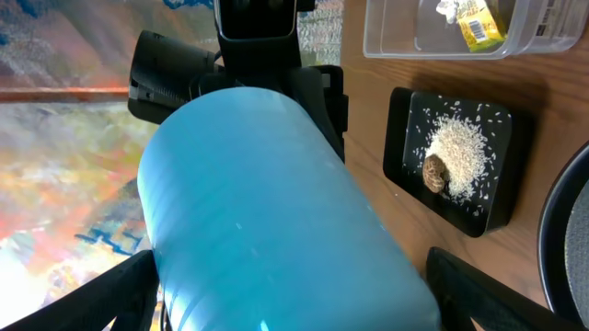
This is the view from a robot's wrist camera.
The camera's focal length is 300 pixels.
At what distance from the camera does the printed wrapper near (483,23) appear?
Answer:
37.5 cm
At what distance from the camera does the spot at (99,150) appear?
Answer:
89.6 cm
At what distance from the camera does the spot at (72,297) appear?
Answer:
6.7 cm
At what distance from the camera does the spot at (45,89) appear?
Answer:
80.5 cm
